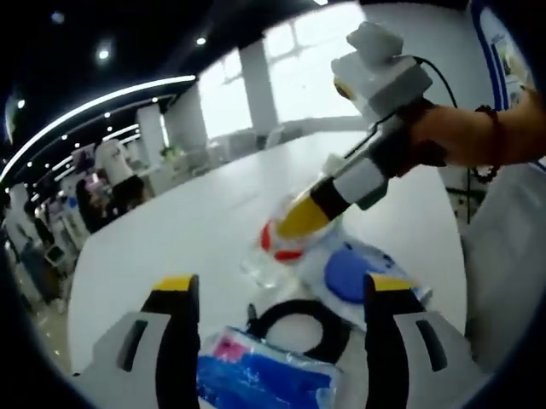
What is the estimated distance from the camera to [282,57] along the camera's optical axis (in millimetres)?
2159

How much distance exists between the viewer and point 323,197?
12.2 cm

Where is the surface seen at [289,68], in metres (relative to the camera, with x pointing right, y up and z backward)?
(0.139, 1.974, -2.212)

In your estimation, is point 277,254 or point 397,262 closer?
point 277,254

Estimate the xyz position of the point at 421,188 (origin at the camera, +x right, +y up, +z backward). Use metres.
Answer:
(0.404, 0.031, -0.406)

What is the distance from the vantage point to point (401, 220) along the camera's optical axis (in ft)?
1.028

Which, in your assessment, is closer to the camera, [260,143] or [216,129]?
[260,143]

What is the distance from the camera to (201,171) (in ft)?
7.884

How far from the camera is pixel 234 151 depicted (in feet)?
7.981

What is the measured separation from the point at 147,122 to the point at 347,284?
5.843 meters

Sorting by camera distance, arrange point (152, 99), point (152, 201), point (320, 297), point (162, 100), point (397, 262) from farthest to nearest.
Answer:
point (162, 100) → point (152, 99) → point (152, 201) → point (397, 262) → point (320, 297)

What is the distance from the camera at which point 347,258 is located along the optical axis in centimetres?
25.1

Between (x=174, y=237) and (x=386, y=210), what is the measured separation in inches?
20.70

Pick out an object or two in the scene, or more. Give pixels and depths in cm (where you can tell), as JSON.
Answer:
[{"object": "black ring", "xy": [301, 322]}, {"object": "blue round lid", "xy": [353, 273], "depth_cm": 22.1}, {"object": "blue tissue pack", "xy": [264, 381]}]

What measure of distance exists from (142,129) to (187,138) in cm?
152.4

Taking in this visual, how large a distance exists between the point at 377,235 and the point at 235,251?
0.879 ft

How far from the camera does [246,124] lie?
3249mm

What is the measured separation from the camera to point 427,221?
283 millimetres
